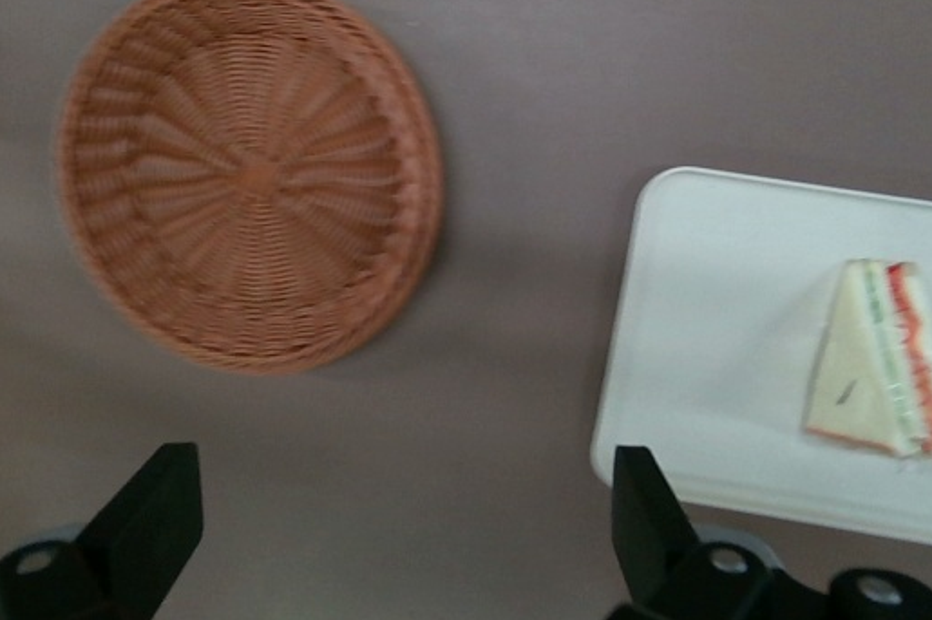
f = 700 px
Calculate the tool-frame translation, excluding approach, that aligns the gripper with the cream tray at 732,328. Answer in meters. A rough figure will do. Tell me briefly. Move 0.22 meters right and 0.09 meters down.
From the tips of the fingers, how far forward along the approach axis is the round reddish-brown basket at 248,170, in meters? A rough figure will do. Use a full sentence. The approach depth from the fingertips to the round reddish-brown basket at 248,170 is about 0.40 meters.
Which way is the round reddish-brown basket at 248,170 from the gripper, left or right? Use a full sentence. With respect to the fingers, the round reddish-brown basket at 248,170 is located on the left.
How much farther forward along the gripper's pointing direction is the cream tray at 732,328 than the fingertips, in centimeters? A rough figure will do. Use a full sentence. Along where the gripper points, the separation between its tips and the cream tray at 732,328 is 37 centimeters.
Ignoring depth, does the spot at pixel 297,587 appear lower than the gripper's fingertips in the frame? Yes.
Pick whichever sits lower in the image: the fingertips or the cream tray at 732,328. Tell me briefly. The fingertips are lower in the image.
